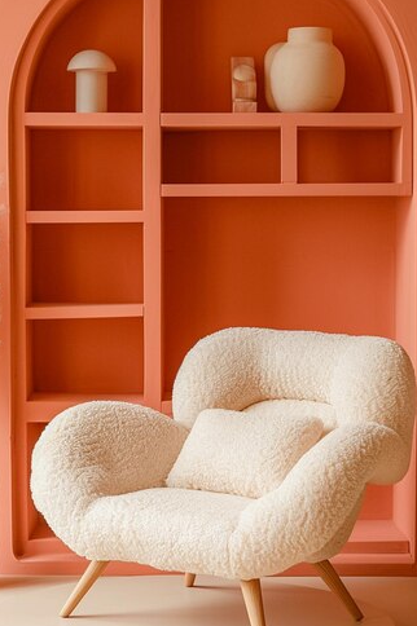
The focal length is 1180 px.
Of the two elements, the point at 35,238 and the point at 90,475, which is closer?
the point at 90,475

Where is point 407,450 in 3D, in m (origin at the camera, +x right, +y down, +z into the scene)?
(0.53, 0.37, 3.16)

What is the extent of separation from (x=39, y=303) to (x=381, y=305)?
46.6 inches

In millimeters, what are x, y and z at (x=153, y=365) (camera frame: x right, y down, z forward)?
(-180, 172, 3858)

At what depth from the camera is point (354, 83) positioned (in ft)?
13.5

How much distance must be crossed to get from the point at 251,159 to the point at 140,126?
0.46m

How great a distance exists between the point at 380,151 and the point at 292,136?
16.6 inches

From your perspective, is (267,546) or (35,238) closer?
(267,546)

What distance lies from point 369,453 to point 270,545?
35cm

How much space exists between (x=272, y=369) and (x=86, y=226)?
98cm

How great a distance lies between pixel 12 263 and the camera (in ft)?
12.6

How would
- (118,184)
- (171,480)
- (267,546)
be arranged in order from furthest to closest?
(118,184) → (171,480) → (267,546)

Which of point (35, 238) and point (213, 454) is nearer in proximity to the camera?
point (213, 454)

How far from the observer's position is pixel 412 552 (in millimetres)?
3840

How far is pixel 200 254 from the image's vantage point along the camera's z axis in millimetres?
4121

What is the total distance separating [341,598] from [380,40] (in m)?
1.85

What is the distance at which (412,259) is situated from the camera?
3829 millimetres

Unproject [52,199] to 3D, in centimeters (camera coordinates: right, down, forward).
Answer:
(-54, -39, 408)

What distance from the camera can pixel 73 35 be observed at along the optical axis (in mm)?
4038

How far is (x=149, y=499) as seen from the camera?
3076 mm

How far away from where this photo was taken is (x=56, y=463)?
10.2 ft

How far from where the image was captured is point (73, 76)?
406 centimetres

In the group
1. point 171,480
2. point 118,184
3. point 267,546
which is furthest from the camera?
point 118,184
